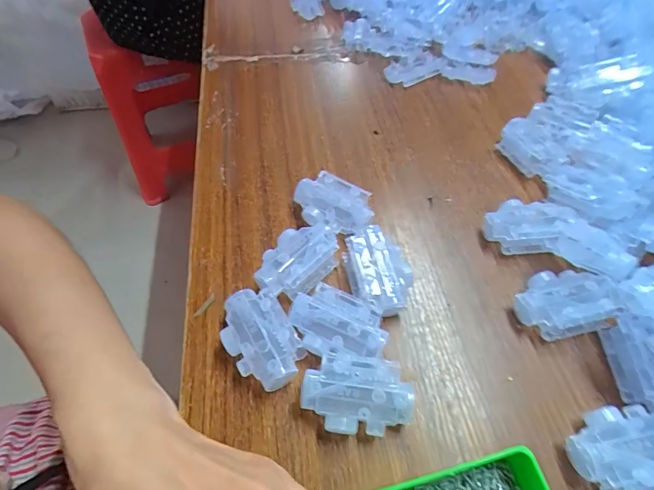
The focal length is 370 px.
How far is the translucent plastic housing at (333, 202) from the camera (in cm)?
31.8
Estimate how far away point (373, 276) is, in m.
0.270
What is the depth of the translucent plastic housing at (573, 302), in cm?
27.2
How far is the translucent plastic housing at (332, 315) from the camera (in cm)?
26.2
